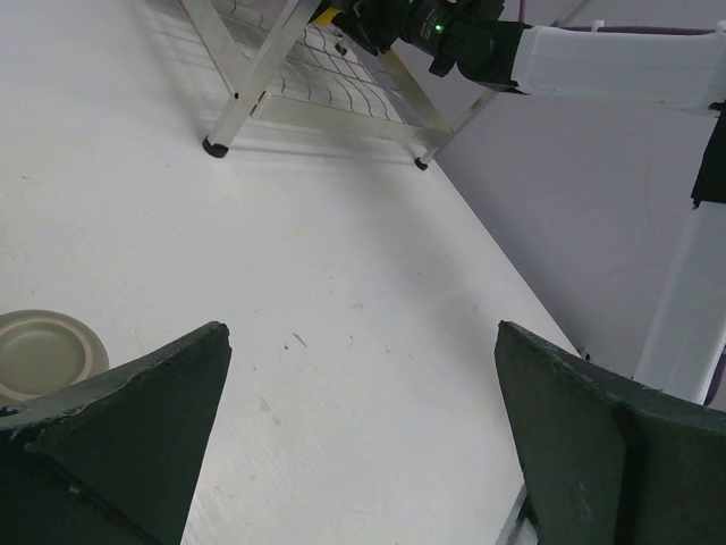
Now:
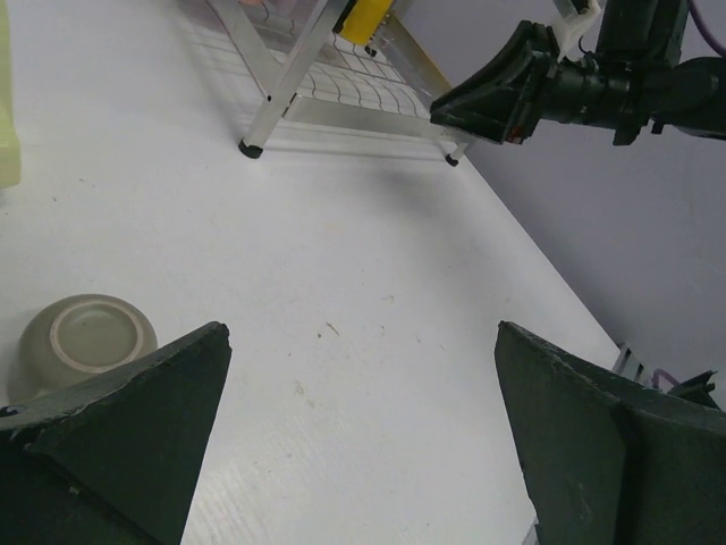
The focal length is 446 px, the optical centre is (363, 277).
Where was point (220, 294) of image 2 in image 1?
[180, 304]
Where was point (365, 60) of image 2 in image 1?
[336, 59]
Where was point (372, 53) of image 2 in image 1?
[343, 52]
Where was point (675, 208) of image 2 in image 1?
[635, 218]
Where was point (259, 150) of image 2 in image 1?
[224, 149]
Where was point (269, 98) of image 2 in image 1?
[236, 95]
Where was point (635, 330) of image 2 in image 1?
[595, 336]
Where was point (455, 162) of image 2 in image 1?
[424, 166]
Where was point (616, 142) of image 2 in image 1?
moved
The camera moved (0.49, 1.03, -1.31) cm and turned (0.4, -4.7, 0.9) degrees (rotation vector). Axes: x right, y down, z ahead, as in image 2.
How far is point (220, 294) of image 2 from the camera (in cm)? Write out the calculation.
Same point in image 1: (180, 304)
Lens distortion: small
With the camera's turn undone = (180, 304) rotated by (-0.4, 4.7, -0.9) degrees = (222, 309)
Shift in y = 309 - 294 = 15 px
Pixels from centre = 309 - 277 = 32 px
Depth = (focal length * move down - pixels from centre * move ahead) / shift = (446 * 1.03 - 32 * (-1.31)) / 15 = (459.38 - (-41.92)) / 15 = 501.3 / 15 = 33.4 cm
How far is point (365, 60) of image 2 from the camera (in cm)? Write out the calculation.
Same point in image 1: (336, 59)
Lens distortion: small
With the camera's turn undone = (336, 59) rotated by (-0.4, 4.7, -0.9) degrees = (369, 63)
Shift in x = 369 - 365 = 4 px, too small to triangulate
Depth: about 76.3 cm
